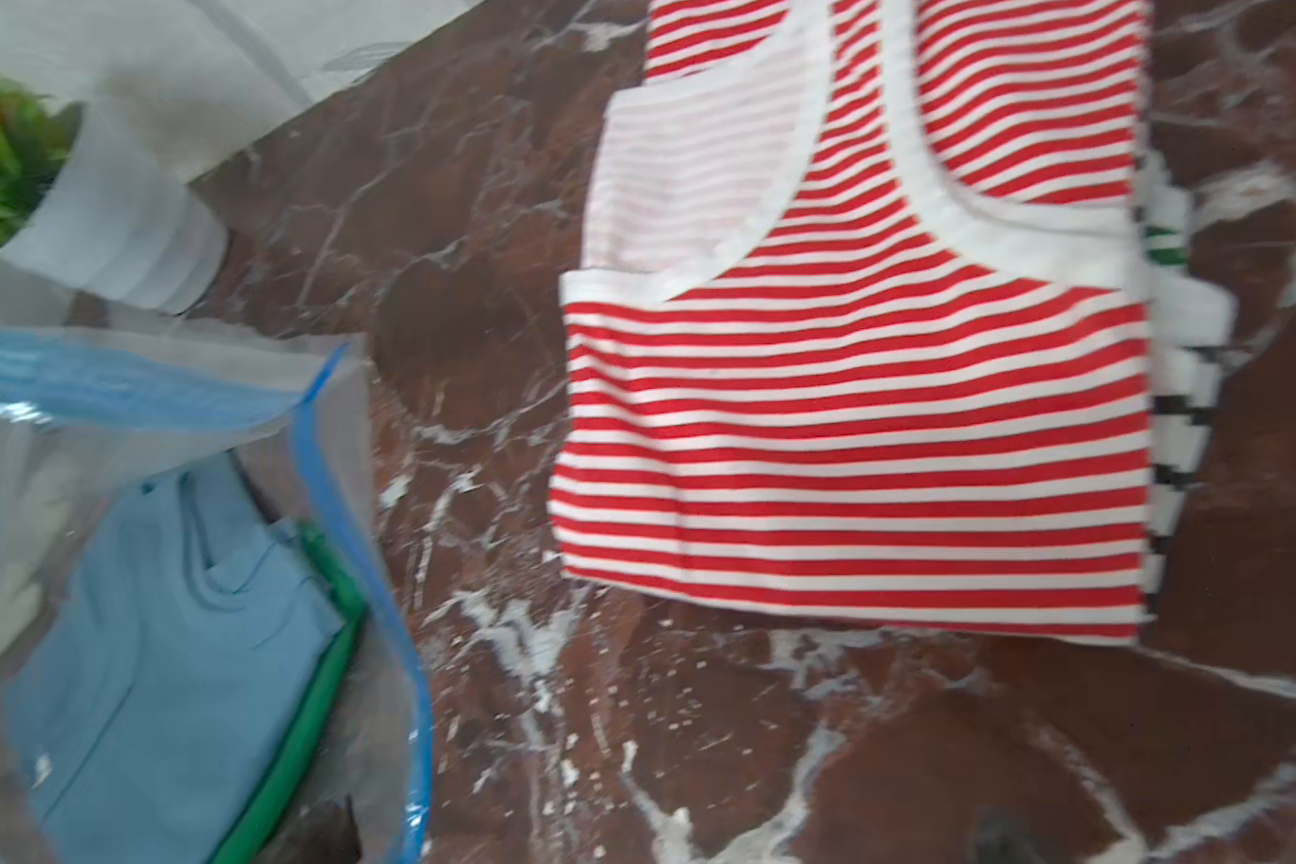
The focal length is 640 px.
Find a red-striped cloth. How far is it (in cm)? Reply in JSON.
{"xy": [860, 432], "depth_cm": 21.5}
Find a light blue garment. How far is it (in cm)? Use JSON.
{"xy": [152, 697], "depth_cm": 36.3}
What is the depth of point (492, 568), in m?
0.31
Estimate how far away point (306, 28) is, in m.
0.55
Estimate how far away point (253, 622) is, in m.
0.33
